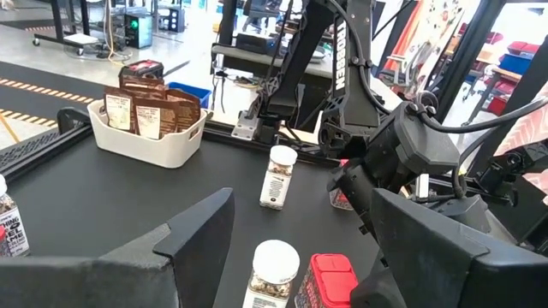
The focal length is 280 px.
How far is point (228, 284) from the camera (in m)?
0.352
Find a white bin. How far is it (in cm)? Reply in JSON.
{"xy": [166, 152], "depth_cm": 51.2}
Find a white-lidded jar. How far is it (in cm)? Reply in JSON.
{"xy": [276, 261], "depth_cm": 26.9}
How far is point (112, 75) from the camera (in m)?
3.293
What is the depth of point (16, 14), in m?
4.465
